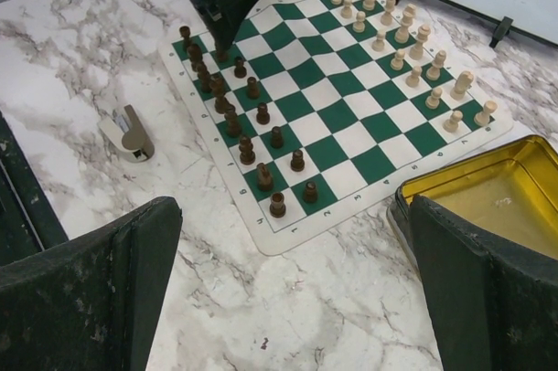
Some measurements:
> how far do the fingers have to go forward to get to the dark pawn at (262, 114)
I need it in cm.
24.0 centimeters
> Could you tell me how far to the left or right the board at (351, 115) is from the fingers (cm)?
right: 5.9 centimeters
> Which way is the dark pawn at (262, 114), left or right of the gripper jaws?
left
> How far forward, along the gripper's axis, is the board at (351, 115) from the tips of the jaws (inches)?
10.0 inches
